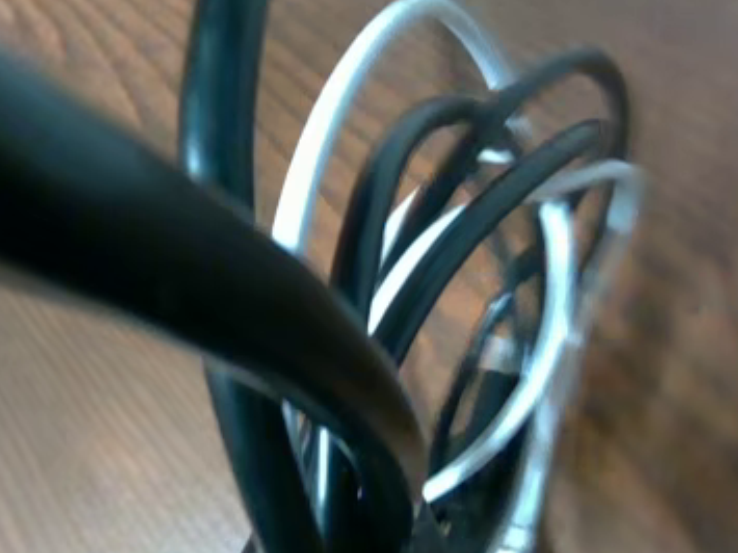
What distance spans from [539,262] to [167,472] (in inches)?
5.53

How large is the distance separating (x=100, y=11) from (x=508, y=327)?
0.28 metres

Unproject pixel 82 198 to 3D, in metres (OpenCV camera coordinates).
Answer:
(-0.015, -0.004, 0.035)

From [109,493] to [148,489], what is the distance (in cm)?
1.7

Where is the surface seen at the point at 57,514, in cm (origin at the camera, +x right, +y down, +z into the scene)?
(-11.2, 8.5, 23.0)

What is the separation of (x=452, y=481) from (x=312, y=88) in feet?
0.56

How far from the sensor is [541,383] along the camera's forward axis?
0.628 ft

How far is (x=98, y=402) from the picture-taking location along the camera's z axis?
245 mm

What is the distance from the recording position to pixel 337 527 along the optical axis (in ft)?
0.24

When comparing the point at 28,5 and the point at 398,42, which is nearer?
the point at 398,42

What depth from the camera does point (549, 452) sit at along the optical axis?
19.1 cm

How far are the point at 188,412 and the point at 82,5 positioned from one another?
24.5cm

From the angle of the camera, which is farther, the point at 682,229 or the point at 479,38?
the point at 479,38

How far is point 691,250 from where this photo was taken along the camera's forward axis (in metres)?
0.20

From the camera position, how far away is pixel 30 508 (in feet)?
0.77

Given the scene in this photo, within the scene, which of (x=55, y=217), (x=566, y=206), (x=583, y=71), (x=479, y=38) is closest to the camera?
(x=55, y=217)

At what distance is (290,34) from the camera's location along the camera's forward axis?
29.6 cm

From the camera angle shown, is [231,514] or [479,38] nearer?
[231,514]

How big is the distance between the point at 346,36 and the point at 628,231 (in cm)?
14.3

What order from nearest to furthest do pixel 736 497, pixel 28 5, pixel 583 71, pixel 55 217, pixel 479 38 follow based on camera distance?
pixel 55 217 < pixel 736 497 < pixel 583 71 < pixel 479 38 < pixel 28 5

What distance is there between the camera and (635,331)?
19.9 centimetres

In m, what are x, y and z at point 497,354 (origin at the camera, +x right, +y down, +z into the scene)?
(0.039, 0.024, 0.206)

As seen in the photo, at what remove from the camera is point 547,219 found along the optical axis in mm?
204
